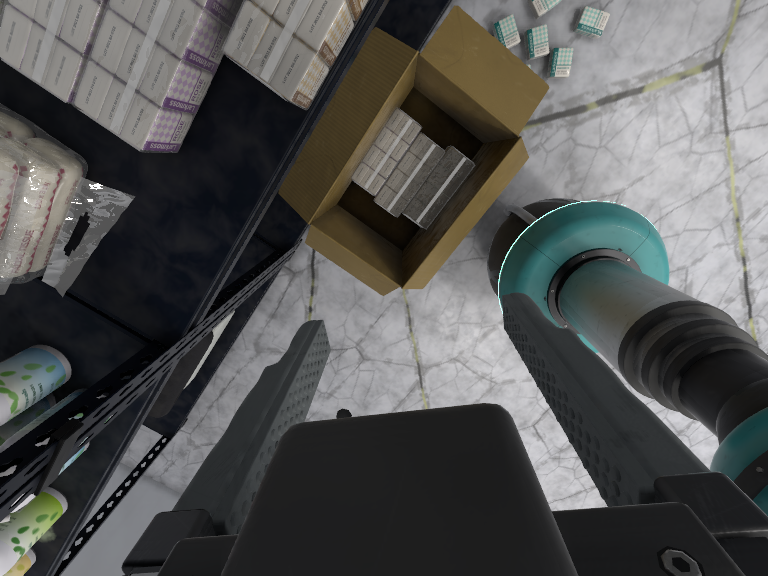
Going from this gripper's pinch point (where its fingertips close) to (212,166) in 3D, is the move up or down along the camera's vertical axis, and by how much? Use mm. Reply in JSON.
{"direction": "up", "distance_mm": 169}

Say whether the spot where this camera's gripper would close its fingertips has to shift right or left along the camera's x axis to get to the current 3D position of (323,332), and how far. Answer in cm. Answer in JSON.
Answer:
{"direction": "left", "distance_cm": 4.1}

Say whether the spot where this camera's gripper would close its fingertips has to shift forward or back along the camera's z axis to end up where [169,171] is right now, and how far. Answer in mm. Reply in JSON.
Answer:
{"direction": "forward", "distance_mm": 293}

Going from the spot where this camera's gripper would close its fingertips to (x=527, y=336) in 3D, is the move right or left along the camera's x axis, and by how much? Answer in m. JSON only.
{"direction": "right", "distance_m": 0.037}

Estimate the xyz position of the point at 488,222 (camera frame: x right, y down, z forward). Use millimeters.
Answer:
(324, -203, 1122)

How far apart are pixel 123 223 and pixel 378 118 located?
1.645ft

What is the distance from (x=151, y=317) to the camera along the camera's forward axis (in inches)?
21.01

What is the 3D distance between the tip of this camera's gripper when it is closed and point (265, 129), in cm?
37.5

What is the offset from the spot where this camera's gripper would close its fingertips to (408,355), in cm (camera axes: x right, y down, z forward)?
(7.4, 22.5, 112.9)

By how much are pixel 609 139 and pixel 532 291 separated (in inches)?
23.23

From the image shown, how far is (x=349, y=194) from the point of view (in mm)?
1107

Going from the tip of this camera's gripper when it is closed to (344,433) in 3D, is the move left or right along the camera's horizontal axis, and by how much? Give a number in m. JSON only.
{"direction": "left", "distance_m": 0.018}

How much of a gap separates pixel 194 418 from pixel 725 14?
2.089 meters

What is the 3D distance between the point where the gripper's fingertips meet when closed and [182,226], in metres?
0.436

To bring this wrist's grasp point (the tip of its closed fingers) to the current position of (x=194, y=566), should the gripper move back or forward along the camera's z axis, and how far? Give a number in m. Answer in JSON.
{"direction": "back", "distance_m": 0.111}

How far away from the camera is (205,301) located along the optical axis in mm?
554

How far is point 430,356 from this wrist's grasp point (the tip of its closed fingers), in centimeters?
115.9

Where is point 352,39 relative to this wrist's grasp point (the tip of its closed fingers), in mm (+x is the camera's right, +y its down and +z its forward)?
(-48, -293, 236)

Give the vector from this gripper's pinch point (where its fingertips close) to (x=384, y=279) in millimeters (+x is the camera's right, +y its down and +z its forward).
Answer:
(-12, -36, 681)

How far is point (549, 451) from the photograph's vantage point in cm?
141.0
